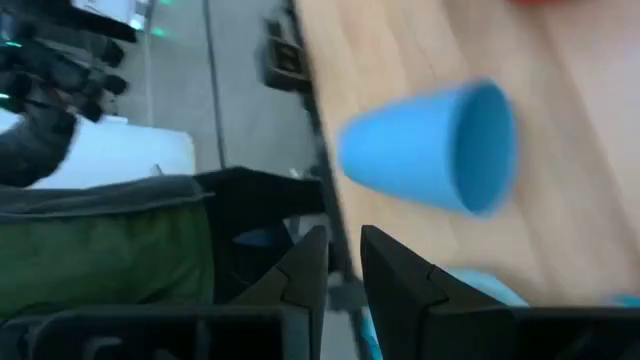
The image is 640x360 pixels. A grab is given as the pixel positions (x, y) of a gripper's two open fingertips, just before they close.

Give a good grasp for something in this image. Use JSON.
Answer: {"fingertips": [[406, 215], [413, 87]]}

